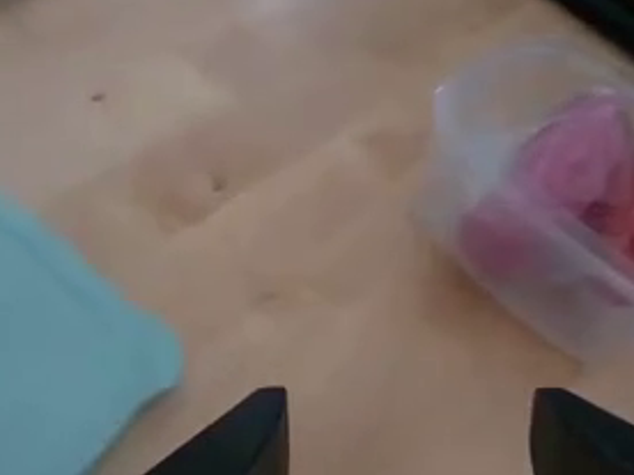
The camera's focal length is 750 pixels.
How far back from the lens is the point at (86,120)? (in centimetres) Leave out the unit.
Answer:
34.0
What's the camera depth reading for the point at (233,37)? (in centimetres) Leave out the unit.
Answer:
42.3
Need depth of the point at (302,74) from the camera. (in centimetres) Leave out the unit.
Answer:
42.3
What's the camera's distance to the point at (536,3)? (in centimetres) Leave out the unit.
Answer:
60.4
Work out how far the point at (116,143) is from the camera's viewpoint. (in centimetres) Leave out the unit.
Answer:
33.7
